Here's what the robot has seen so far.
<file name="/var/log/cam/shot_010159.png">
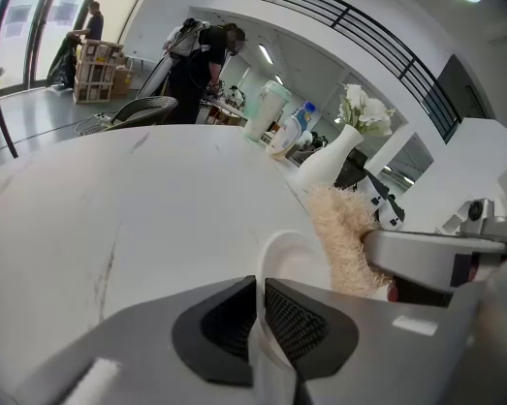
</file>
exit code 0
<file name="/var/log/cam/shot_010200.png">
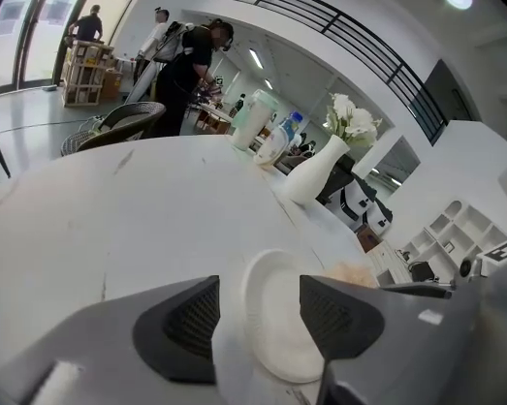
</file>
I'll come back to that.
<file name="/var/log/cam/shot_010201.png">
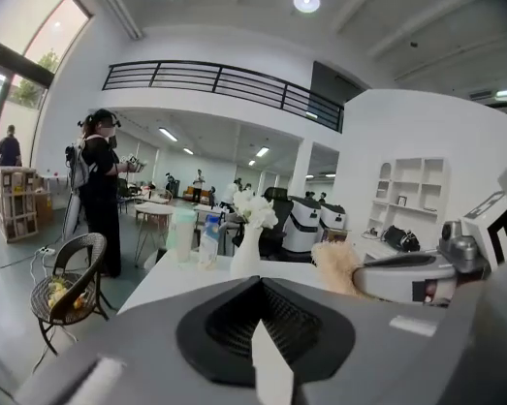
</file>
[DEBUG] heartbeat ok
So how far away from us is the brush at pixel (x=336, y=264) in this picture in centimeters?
13.4
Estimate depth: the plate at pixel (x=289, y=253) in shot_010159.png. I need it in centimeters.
16.3
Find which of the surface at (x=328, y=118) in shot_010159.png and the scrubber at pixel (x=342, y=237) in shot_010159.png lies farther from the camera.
surface at (x=328, y=118) in shot_010159.png
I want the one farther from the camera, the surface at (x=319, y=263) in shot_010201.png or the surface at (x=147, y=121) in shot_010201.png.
surface at (x=147, y=121) in shot_010201.png
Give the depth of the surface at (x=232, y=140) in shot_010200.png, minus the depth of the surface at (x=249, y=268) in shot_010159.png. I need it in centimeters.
33.9
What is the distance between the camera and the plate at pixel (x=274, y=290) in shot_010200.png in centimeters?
15.0
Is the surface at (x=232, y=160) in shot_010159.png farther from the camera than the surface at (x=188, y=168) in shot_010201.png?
No.
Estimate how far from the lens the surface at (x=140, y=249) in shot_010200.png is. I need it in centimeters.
10.4
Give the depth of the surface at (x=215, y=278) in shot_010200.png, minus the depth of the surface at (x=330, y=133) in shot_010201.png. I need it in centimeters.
-308.3
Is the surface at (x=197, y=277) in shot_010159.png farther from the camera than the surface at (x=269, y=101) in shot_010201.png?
No.
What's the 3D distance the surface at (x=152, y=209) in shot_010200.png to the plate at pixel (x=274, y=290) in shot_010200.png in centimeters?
16.2
